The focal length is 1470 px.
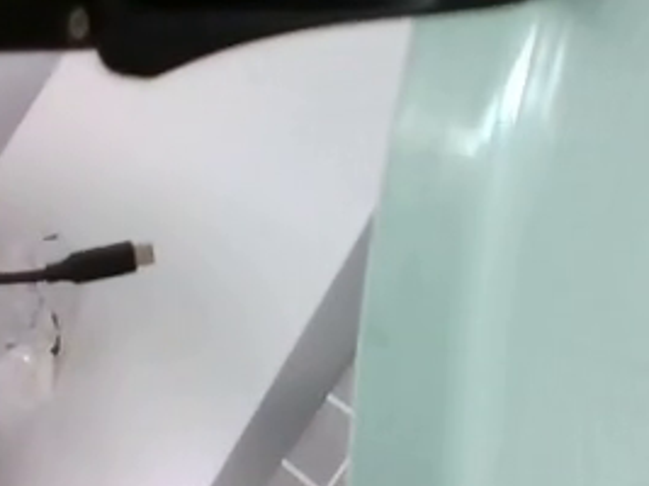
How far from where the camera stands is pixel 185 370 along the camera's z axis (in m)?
0.799

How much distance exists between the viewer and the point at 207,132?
0.903 metres

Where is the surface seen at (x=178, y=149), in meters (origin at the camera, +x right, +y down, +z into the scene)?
(-0.090, -0.058, 0.924)

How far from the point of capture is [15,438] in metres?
0.914

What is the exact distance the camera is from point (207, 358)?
2.581 feet

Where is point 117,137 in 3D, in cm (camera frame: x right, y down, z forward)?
(-13.7, -7.0, 99.9)

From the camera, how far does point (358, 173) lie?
0.755m

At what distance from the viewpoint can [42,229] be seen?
102.6 cm

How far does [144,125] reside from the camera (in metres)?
0.976

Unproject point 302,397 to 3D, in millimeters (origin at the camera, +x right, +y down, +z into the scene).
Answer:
(-11, 78, 742)

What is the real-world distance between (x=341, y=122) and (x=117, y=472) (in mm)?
225

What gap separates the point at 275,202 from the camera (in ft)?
2.645

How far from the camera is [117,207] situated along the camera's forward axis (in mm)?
953
